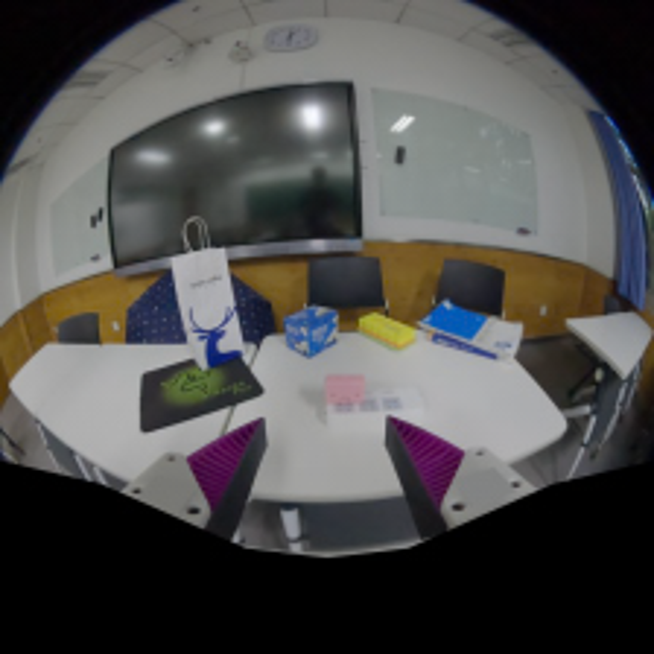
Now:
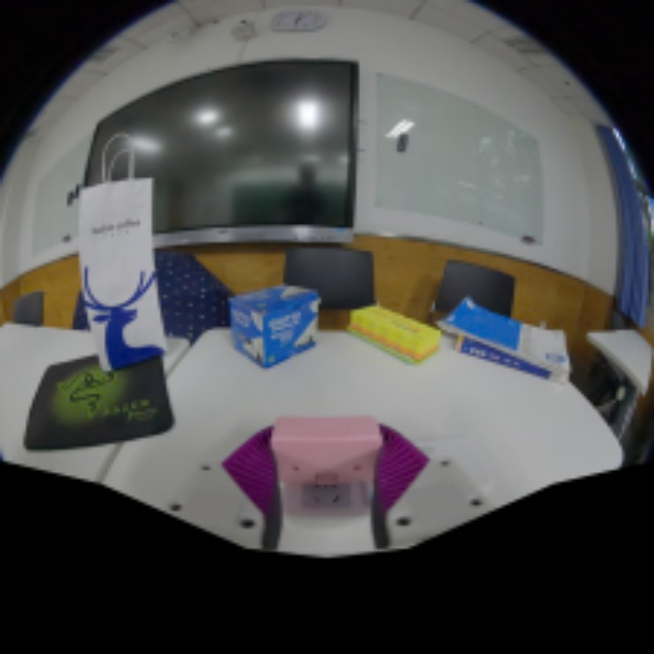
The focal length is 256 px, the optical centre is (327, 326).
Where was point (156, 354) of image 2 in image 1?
[237, 355]
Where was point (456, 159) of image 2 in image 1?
[450, 164]
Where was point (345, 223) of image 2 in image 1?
[355, 233]
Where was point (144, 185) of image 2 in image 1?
[220, 253]
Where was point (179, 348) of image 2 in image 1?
[251, 350]
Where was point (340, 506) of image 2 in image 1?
[350, 412]
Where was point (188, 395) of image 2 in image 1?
[267, 376]
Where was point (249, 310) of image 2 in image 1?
[299, 326]
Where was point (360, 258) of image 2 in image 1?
[369, 264]
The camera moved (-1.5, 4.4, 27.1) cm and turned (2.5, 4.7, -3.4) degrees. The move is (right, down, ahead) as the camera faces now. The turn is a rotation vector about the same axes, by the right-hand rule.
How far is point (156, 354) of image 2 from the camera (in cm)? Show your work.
In image 1: (237, 355)
Lens distortion: too large to triangulate
Estimated depth ≈ 34.3 cm
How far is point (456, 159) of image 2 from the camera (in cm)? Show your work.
In image 1: (450, 164)
Lens distortion: too large to triangulate
Estimated depth ≈ 118.7 cm
